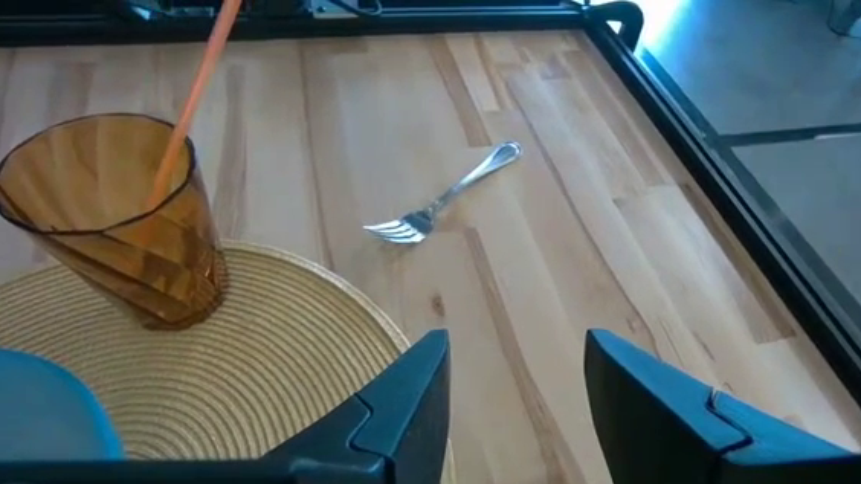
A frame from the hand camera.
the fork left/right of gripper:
Left.
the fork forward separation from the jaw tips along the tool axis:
287mm.
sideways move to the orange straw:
Left by 169mm.
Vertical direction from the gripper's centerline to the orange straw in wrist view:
Up.
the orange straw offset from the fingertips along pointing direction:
176mm.
